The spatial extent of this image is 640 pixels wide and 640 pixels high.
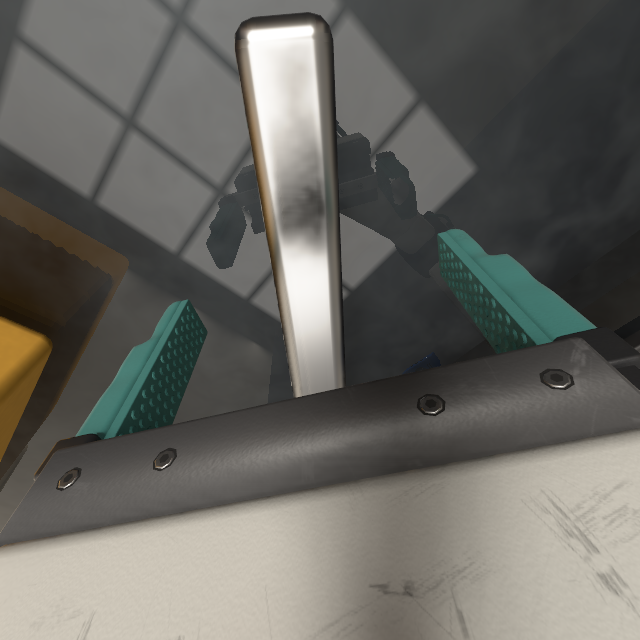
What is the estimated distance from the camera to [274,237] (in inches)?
5.99

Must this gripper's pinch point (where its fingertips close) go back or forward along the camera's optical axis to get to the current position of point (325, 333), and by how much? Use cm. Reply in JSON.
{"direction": "forward", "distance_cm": 3.2}

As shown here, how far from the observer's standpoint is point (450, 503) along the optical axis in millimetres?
45

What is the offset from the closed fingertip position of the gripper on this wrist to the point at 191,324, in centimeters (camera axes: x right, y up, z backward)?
(-5.4, -1.7, 0.3)

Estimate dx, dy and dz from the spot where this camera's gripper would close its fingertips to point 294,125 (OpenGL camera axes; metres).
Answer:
(-0.007, 0.058, 0.026)

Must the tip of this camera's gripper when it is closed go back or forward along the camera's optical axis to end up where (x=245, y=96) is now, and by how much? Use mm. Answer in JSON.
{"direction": "back", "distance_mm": 29}

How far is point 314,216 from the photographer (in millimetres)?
147

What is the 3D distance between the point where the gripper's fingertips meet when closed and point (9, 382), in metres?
0.163

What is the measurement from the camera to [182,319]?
0.466 feet

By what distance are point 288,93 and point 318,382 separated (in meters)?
0.146

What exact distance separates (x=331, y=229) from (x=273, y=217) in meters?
0.026

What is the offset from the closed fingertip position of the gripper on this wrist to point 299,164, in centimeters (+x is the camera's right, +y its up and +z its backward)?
(-0.5, 4.7, 1.8)

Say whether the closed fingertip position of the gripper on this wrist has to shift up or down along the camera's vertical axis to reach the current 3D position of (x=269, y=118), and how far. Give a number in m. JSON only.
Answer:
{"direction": "up", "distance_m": 0.059}

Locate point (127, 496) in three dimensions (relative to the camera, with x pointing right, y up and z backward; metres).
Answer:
(-0.034, -0.031, -0.060)

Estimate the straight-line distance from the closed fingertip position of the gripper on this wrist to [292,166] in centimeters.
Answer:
5.0

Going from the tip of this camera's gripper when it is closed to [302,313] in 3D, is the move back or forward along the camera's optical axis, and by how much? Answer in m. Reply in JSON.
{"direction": "forward", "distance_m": 0.024}

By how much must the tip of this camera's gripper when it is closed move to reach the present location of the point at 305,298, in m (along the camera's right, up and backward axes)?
(-0.004, -0.004, -0.019)

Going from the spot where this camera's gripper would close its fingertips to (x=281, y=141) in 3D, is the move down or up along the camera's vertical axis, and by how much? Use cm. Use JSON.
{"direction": "up", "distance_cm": 5.3}

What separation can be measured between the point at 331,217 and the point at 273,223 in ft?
0.084

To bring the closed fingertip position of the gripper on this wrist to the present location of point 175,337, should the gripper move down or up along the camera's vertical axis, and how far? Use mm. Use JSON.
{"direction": "down", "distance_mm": 22}
